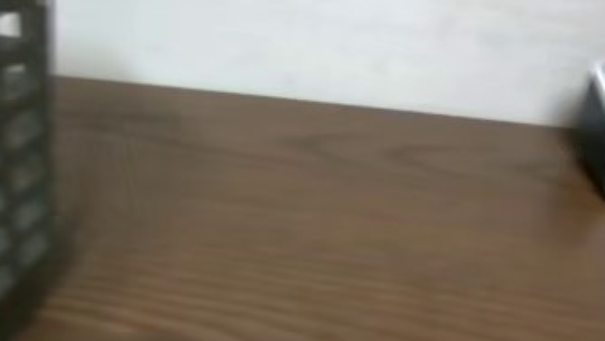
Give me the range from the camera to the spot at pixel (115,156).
About 0.487 m.
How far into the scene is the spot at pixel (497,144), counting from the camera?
About 0.560 m.
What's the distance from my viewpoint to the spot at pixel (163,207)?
About 0.427 m.
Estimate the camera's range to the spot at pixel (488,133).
About 0.579 m.
